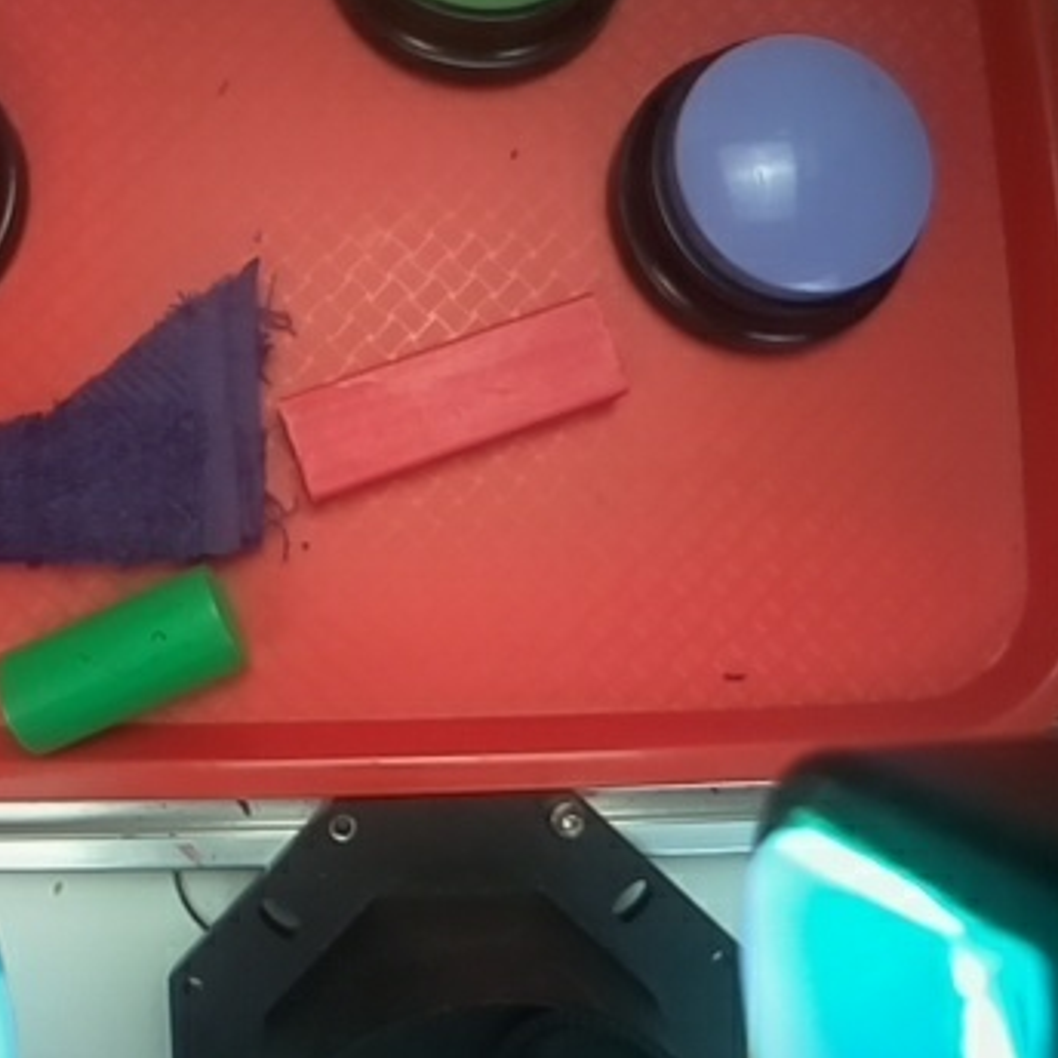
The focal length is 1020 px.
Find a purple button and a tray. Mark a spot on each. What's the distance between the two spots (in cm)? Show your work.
Purple button: pixel (801, 173), depth ≈ 25.7 cm
Tray: pixel (844, 542), depth ≈ 28.9 cm
Offset in the image plane ≈ 9.8 cm
Depth offset = 28.9 - 25.7 = 3.2 cm
Distance = sqrt(offset in the image plane^2 + depth offset^2) = sqrt(9.8^2 + 3.2^2) = 10.3 cm
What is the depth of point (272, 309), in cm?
28.5
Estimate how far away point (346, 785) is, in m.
0.272
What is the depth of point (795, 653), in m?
0.287
